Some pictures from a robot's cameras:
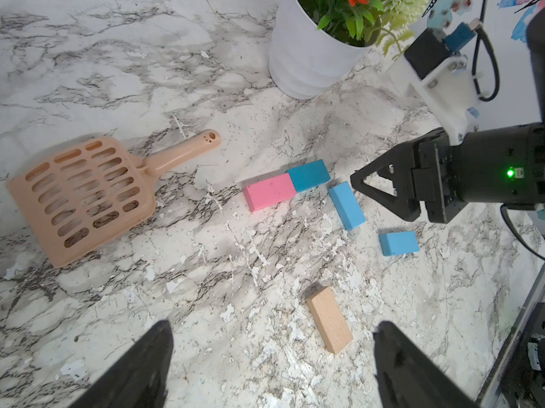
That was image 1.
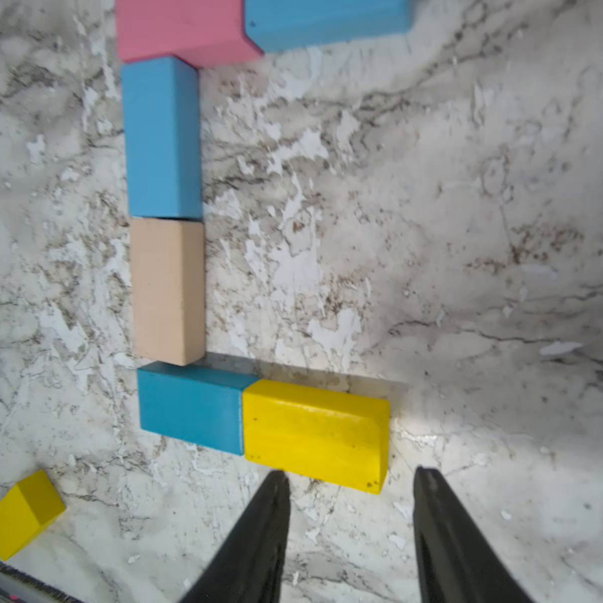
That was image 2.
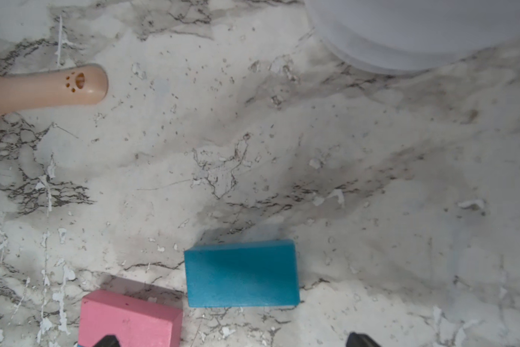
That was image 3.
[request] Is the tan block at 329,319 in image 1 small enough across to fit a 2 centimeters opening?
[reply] No
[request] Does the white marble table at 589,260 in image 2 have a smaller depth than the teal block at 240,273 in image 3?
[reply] Yes
